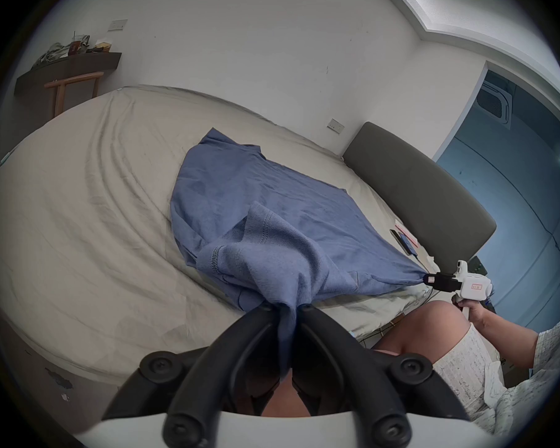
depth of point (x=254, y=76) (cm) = 100
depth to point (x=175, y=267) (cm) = 19
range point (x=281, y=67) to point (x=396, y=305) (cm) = 156
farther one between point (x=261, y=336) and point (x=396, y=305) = point (x=396, y=305)
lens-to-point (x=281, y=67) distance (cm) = 98
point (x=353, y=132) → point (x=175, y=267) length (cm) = 189
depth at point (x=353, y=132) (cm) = 154
